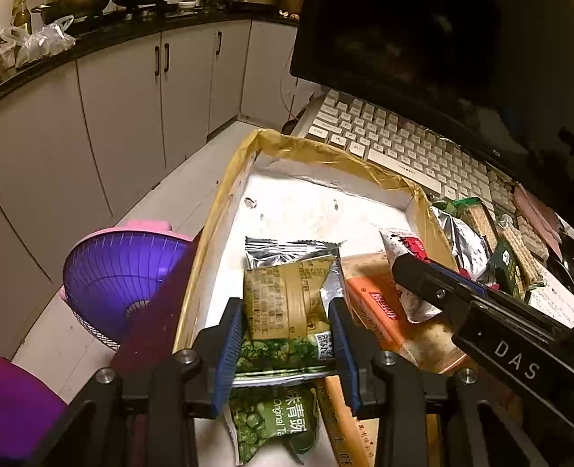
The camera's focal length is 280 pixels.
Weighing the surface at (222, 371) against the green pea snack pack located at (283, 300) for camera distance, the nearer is the surface at (222, 371).
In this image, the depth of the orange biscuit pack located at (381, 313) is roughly 153 millimetres.
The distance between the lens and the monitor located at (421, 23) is 248 millimetres.
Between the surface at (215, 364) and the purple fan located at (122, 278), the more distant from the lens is the purple fan located at (122, 278).
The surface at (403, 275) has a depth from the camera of 143 millimetres.
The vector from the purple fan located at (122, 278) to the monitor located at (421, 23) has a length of 539 millimetres.
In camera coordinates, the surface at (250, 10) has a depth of 1176 millimetres.
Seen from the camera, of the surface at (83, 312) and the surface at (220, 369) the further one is the surface at (83, 312).
